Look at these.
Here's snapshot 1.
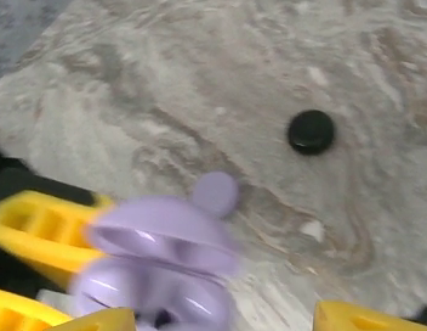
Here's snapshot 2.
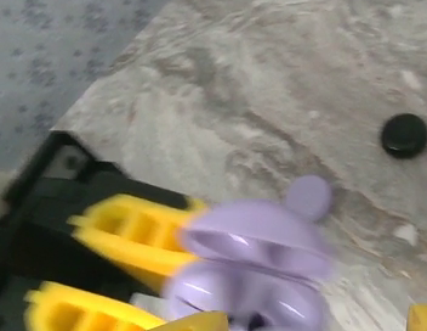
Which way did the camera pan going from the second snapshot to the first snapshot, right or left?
Right.
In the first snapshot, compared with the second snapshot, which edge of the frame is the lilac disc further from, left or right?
Right.
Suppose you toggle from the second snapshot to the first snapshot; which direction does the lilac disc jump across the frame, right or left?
Left.
